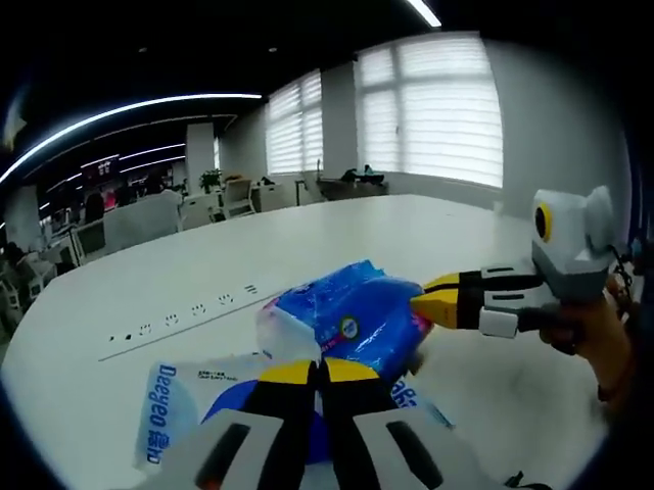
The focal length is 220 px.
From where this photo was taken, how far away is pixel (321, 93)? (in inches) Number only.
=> 100
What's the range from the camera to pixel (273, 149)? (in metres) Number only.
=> 3.94
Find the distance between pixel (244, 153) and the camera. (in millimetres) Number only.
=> 4835
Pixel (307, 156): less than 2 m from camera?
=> no
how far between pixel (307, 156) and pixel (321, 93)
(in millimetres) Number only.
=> 1106
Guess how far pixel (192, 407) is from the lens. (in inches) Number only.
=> 4
